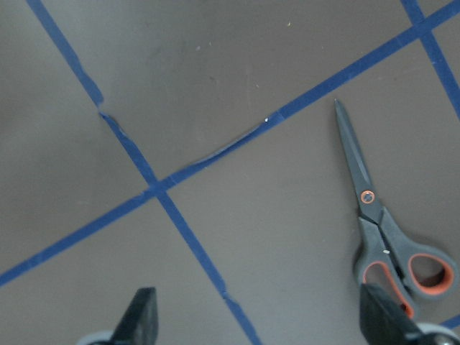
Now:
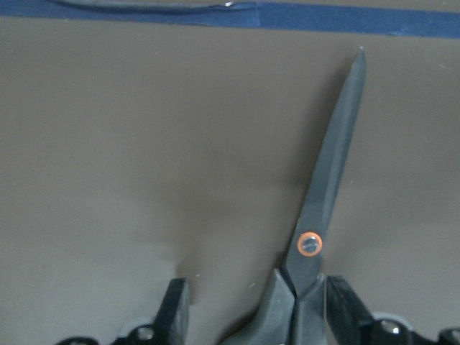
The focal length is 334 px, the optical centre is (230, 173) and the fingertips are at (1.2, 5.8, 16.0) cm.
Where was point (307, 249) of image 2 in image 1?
[368, 200]
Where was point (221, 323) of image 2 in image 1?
[349, 257]
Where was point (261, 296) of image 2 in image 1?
[360, 234]
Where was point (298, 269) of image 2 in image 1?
[370, 211]
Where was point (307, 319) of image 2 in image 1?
[389, 231]
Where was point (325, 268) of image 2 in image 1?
[384, 202]
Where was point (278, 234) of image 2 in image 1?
[350, 200]
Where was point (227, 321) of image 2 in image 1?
[351, 255]
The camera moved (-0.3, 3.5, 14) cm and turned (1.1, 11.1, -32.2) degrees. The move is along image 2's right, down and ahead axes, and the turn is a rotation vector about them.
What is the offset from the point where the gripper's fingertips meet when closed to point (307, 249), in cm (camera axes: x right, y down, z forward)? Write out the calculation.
Same point in image 1: (368, 200)
Lens distortion: small
Corrected for the turn = (368, 200) rotated by (-1.1, -11.1, 32.2) degrees = (266, 254)
Disparity in x = 266 - 307 = -41 px
Pixels from centre = 266 - 230 = 36 px
Depth = (focal length * move right - pixels from centre * move ahead) / disparity = (334 * (-0.3) - 36 * 14) / (-41) = (-100.2 - 504) / (-41) = -604.2 / (-41) = 14.7 cm
Right of the camera = (x - centre x) * depth / focal length = (307 - 230) * 14.7 / 334 = 3.4 cm
Down from the camera = (y - centre y) * depth / focal length = (249 - 173) * 14.7 / 334 = 3.3 cm
Offset = (right, down, depth) - fingertips = (3.4, 3.3, 14.7) - (1.2, 5.8, 16.0) = (2.2, -2.5, -1.3) cm
Would the fingertips close on that exact spot? no
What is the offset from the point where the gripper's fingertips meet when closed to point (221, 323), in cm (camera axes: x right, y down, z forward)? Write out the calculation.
Same point in image 1: (349, 257)
Lens distortion: small
Corrected for the turn = (349, 257) rotated by (-1.1, -11.1, 32.2) degrees = (222, 292)
Disparity in y = 292 - 323 = -31 px
Pixels from centre = 292 - 173 = 119 px
Depth = (focal length * move down - pixels from centre * move ahead) / disparity = (334 * 3.5 - 119 * 14) / (-31) = (1169 - 1666) / (-31) = -497 / (-31) = 16.0 cm
Right of the camera = (x - centre x) * depth / focal length = (221 - 230) * 16.0 / 334 = -0.4 cm
Down from the camera = (y - centre y) * depth / focal length = (323 - 173) * 16.0 / 334 = 7.2 cm
Offset = (right, down, depth) - fingertips = (-0.4, 7.2, 16.0) - (1.2, 5.8, 16.0) = (-1.6, 1.4, 0.0) cm
Would the fingertips close on that exact spot? maybe
